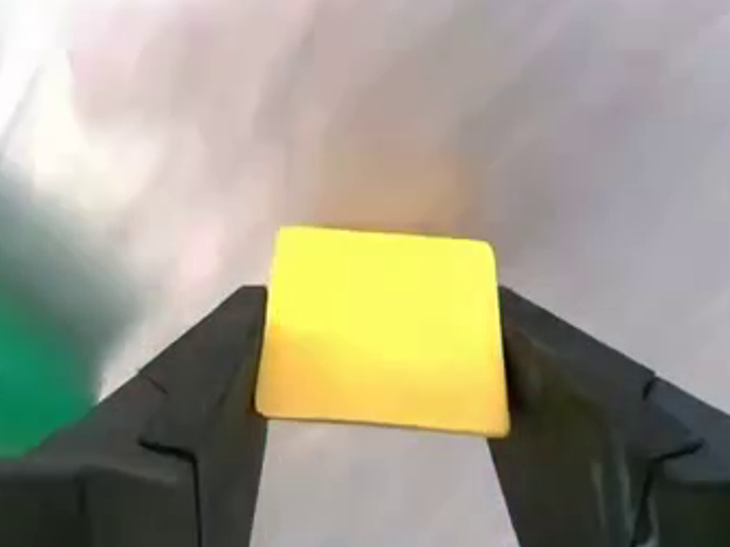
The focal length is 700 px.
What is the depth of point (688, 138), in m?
0.103
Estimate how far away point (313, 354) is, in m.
0.088
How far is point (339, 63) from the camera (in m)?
0.101
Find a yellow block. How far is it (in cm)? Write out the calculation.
Location: (382, 356)
Opposite edges: (267, 319), (501, 340)
Size in pixels = sqrt((501 - 267)^2 + (340 - 319)^2) = 235 px
Physical size ≈ 3.0 cm
Distance from the camera = focal length * physical size / size in pixels = 700 * 3.0 / 235 = 8.9 cm
